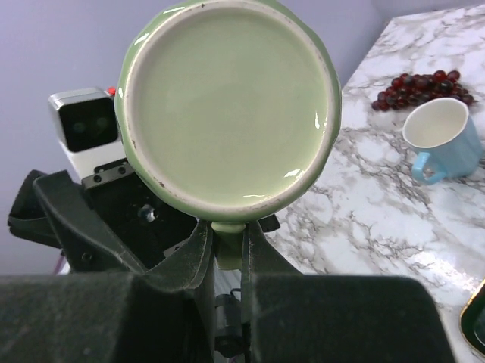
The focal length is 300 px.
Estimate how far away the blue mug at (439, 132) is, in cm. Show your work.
Actual size ≈ 11.9 cm
Endpoints: (432, 100), (451, 177)
Apparent size = √((451 − 432)² + (177 − 100)²) = 79 px
Depth = focal length × actual size / apparent size = 300 × 11.9 / 79 = 45.2 cm
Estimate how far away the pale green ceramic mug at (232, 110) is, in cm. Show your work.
Actual size ≈ 7.2 cm
Endpoints: (144, 28), (311, 185)
Apparent size = √((311 − 144)² + (185 − 28)²) = 229 px
Depth = focal length × actual size / apparent size = 300 × 7.2 / 229 = 9.4 cm
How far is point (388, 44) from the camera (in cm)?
71.9
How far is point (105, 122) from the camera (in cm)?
23.1
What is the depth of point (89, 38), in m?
0.535
